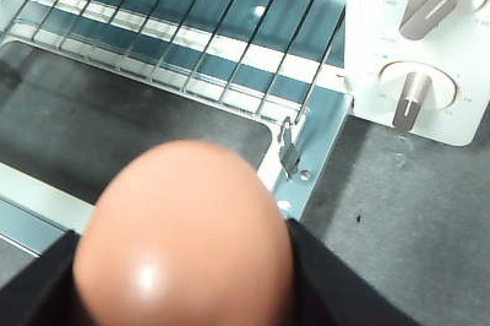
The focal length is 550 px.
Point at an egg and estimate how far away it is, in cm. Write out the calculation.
Location: (184, 257)
Edge pixels: (74, 273), (292, 273)
Size in pixels = 292 - 74 = 218 px
Real size ≈ 3.8 cm
Depth = focal length * real size / size in pixels = 550 * 3.8 / 218 = 9.6 cm
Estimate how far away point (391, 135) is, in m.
0.354
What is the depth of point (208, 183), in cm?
9.8
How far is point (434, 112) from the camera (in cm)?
29.1
